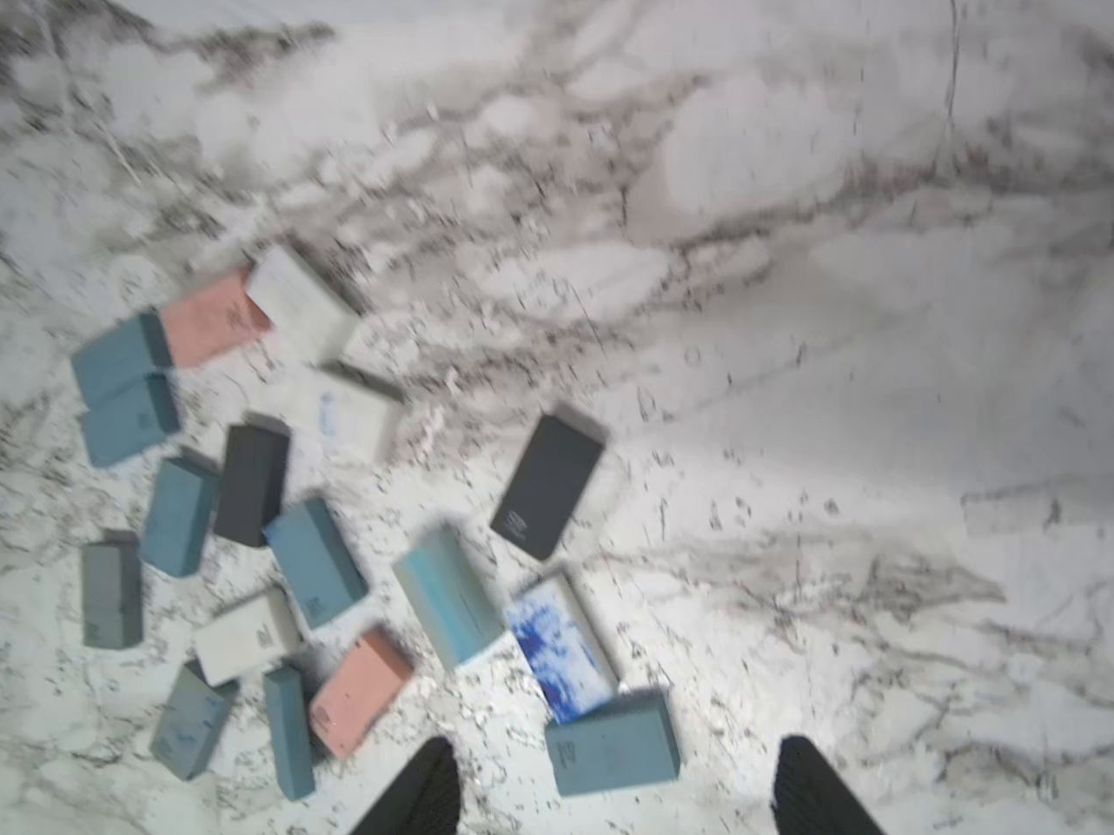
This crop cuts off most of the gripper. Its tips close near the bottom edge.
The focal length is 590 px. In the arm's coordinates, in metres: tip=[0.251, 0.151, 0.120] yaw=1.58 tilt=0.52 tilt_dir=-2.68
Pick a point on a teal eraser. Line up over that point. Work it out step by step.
Teal eraser: pixel (615, 745)
Spot straight below the gripper: (704, 601)
Error right in the image ~ -0.030 m
Error up in the image ~ -0.049 m
Image right, in the arm's axes = (cos(yaw), sin(yaw)) = (cos(1.58), sin(1.58)) = (-0.009, 1.000)
Image up, in the arm's axes = (-sin(yaw), cos(yaw)) = (-1.000, -0.009)
Move = error right * image right + error up * image up = -0.030 * (-0.009, 1.000) + (-0.049) * (-1.000, -0.009) = (0.049, -0.030) m
Target = tip + move = (0.251, 0.151) + (0.049, -0.030) = (0.300, 0.121) m
Distance to move = sqrt(0.049**2 + (-0.030)**2) = 0.057 m
Already lined up (within 0.02 m)? 0.057 >= 0.02, so no
